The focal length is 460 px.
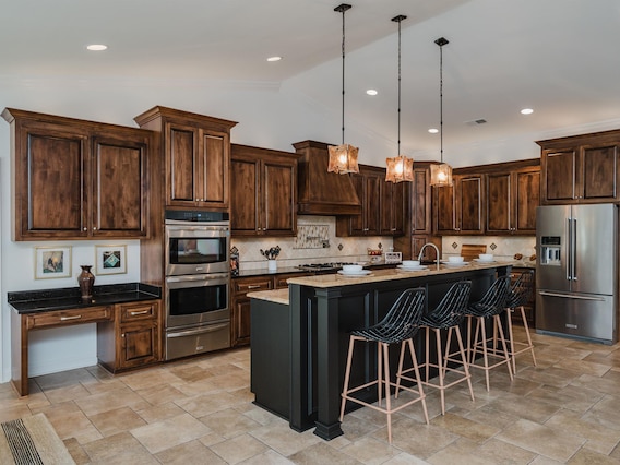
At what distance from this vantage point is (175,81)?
549 cm

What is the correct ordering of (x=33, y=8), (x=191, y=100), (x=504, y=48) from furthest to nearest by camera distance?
(x=191, y=100) → (x=504, y=48) → (x=33, y=8)

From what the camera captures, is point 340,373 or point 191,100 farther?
point 191,100

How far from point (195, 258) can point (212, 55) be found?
7.06ft

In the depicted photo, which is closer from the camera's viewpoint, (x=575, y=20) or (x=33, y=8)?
(x=33, y=8)

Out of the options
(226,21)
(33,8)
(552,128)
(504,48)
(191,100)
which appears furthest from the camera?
(552,128)

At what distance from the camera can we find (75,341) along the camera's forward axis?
16.2 feet

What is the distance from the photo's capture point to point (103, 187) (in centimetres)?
475

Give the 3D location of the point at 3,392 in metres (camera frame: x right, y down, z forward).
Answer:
(-2.77, 1.45, 4.25)

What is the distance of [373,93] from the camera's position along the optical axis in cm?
632

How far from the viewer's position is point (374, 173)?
7679 millimetres

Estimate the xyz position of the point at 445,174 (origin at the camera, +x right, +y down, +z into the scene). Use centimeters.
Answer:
(142, -61, 475)

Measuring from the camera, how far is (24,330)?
13.5 ft

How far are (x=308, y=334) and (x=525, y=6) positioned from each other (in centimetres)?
331

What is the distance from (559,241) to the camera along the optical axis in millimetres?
6058

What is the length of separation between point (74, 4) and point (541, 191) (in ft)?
19.3

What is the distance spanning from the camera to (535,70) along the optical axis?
16.4 ft

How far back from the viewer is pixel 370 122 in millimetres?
7615

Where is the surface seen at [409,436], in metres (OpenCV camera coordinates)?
(0.71, 1.44, 3.23)

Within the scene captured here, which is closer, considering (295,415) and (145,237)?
(295,415)

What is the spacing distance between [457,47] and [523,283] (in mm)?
2702

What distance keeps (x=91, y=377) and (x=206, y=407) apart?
156cm

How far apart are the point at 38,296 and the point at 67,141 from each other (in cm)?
155
